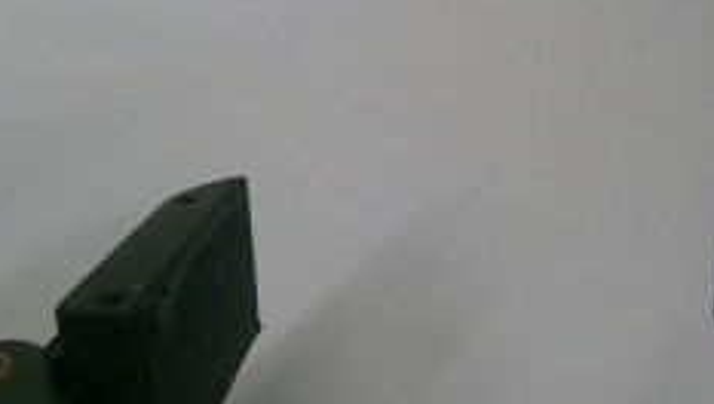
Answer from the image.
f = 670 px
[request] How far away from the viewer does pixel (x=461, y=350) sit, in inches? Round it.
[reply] The camera is 6 in from pixel (x=461, y=350).
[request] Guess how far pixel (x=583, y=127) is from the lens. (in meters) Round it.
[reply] The camera is 0.20 m from pixel (x=583, y=127).
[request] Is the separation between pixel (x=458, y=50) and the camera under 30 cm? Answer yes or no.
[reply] Yes.
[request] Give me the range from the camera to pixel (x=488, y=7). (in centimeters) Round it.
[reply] Close to 23 cm.
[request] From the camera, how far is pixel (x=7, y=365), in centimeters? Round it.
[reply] 7 cm.
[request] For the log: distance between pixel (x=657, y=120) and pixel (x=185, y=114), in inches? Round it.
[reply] Estimated: 6 in.
